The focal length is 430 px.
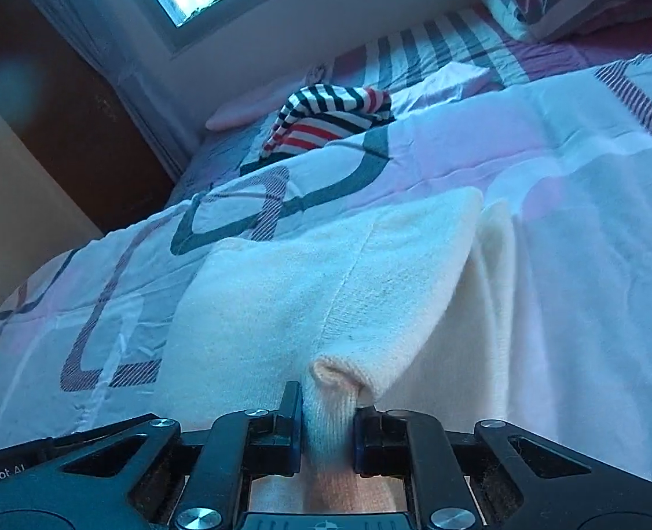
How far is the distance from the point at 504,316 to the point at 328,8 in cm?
176.5

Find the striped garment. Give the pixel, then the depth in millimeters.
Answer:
(332, 116), 826 millimeters

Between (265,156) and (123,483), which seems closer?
(123,483)

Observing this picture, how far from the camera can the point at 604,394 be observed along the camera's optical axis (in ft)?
0.47

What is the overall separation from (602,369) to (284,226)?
0.26m

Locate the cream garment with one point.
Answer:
[326, 284]

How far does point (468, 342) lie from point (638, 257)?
107 millimetres

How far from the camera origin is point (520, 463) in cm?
6.6

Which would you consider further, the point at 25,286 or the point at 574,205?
the point at 25,286

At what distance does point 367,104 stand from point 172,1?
156.5 cm

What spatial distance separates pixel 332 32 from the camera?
1.64 metres

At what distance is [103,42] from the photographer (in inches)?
63.24

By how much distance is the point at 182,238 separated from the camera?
0.44 metres

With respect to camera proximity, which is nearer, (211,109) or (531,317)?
(531,317)

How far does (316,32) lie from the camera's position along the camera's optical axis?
1.64 metres

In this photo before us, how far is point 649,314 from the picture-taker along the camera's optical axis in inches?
6.08

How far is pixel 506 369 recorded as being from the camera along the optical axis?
0.544 ft

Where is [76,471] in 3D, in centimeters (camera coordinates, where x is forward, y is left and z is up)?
(6.4, 4.6, -3.7)

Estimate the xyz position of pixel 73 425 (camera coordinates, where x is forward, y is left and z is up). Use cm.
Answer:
(31.3, 22.1, -13.7)
